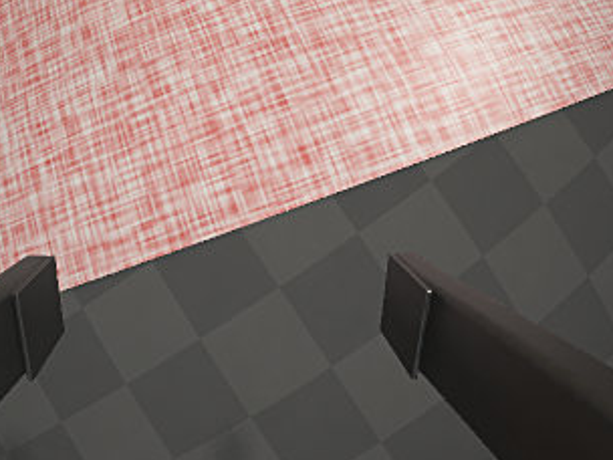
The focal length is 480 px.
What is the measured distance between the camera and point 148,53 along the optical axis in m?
0.237

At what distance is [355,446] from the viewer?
0.212 meters

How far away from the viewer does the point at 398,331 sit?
11.4 cm

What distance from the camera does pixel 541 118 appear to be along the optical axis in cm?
23.3

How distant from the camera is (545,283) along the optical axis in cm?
22.2

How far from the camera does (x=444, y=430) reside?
0.213m

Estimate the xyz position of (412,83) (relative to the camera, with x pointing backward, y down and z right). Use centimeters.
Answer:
(-23.5, -7.3, 5.5)

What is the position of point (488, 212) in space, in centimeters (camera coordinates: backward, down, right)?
(-22.7, -0.8, 9.0)

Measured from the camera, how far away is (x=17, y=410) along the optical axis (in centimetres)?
21.1

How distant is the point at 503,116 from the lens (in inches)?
9.15

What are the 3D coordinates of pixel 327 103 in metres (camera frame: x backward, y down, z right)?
(-0.233, -0.062, 0.011)

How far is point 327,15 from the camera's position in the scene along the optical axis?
9.45 inches
